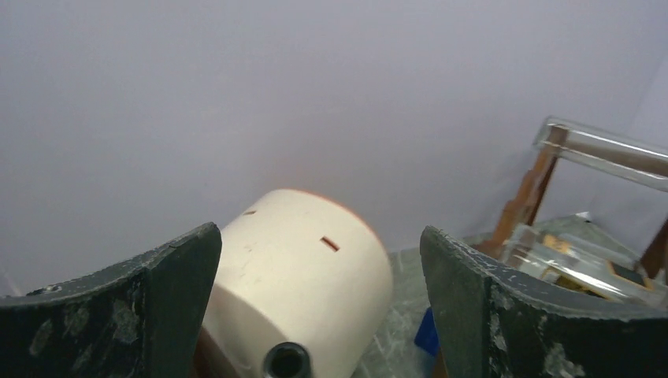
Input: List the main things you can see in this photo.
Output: Two dark gripper fingers, a rounded white object, a brown frame with a clear bar, a clear container, a small blue item, a pale wall
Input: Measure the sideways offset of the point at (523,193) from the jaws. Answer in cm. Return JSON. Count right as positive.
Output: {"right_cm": 25.7}
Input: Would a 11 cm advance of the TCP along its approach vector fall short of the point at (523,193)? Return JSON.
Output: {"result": true}
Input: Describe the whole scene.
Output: Two dark, textured gripper fingers reach in from the bottom, with a large rounded white object between them that has small reddish-brown marks and a dark round opening at the front. On the right, a brown frame with a clear bar across its top stands by a clear container, and a bit of something blue shows near the right finger. Behind everything is a plain, pale grey wall, above a grey speckled surface.
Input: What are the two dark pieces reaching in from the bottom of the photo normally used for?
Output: Gripping and holding objects
